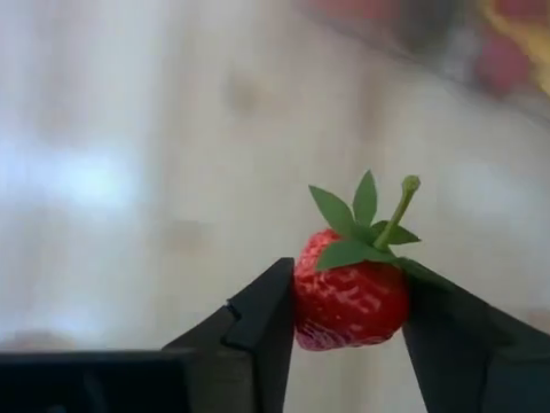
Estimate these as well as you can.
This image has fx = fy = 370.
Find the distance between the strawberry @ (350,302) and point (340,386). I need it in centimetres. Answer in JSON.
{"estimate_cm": 9.2}

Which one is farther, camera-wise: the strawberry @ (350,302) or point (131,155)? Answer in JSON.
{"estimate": "point (131,155)"}

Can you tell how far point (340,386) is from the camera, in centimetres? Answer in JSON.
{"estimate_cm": 15.7}

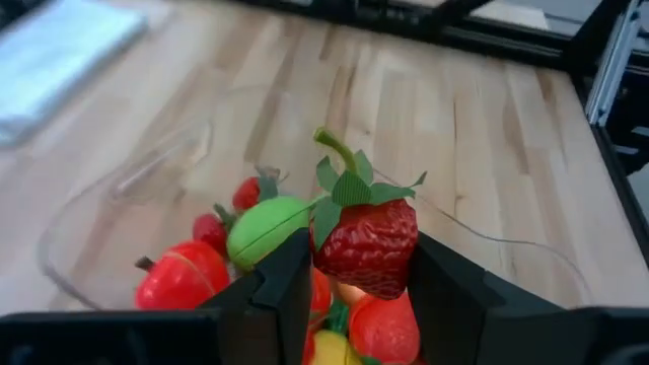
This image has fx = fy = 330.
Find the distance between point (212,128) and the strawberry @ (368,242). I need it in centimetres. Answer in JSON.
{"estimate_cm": 29.8}

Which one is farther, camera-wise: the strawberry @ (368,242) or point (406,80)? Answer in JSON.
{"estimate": "point (406,80)"}

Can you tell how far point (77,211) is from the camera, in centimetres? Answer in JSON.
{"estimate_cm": 27.8}

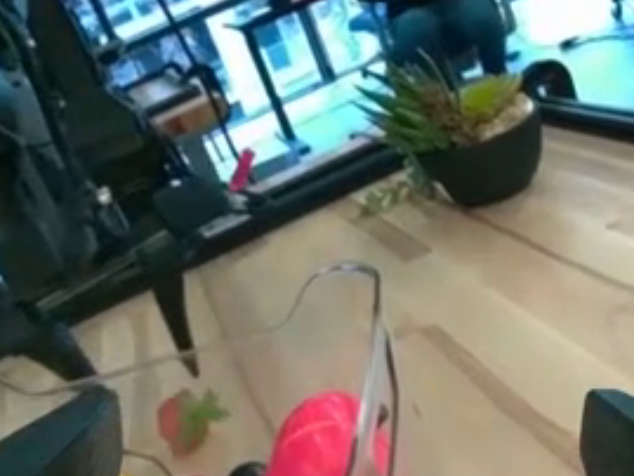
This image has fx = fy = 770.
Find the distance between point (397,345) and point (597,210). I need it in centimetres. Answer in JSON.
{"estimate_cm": 17.5}

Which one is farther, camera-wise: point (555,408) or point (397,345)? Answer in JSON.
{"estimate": "point (397,345)"}

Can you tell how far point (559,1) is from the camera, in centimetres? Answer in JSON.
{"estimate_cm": 417.7}

